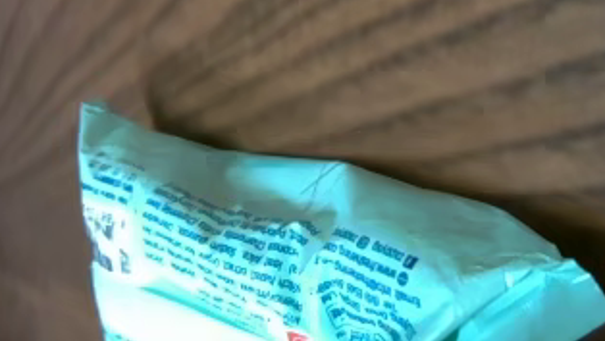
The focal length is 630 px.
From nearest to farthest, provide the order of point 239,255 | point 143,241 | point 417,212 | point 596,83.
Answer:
point 596,83 < point 417,212 < point 239,255 < point 143,241

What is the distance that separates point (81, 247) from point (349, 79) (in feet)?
0.51

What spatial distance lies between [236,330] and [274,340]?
1.1 centimetres

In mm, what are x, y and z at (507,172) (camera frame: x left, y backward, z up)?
(-30, -86, 0)

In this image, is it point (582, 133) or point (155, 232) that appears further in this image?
point (155, 232)

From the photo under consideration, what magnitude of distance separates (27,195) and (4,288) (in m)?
0.09

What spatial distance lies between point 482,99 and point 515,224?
19mm

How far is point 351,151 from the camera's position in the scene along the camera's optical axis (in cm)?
11.1

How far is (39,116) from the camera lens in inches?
9.05

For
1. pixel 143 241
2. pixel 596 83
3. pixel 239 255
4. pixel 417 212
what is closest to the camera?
pixel 596 83

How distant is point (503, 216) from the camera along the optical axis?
0.09m

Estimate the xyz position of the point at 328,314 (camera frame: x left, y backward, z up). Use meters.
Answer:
(-0.004, -0.099, -0.023)

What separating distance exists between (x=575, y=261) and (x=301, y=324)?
4.7cm

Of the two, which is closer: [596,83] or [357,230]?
[596,83]

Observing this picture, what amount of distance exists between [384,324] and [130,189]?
0.07 metres

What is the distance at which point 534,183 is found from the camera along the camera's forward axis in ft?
0.27

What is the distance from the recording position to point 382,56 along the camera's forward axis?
3.94 inches

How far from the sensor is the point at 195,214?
0.12 metres

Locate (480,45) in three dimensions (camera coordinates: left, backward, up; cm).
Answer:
(-2.5, -8.5, 1.8)

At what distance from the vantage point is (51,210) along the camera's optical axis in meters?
0.25

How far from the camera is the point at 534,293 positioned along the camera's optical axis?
7.6 cm

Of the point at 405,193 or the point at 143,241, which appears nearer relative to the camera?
the point at 405,193

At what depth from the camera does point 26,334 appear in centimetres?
32.6
